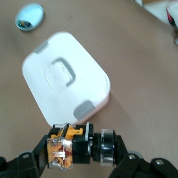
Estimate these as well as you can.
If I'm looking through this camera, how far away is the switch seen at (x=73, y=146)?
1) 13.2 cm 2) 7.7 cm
1
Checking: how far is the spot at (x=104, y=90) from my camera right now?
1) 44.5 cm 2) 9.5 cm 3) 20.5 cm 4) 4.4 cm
1
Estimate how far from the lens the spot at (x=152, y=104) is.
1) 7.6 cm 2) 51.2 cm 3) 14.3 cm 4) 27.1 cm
2
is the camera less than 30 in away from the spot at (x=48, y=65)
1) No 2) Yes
2
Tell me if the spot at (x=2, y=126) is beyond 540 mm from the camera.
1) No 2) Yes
2
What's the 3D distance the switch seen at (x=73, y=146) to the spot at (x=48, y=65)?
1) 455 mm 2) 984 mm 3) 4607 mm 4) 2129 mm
1
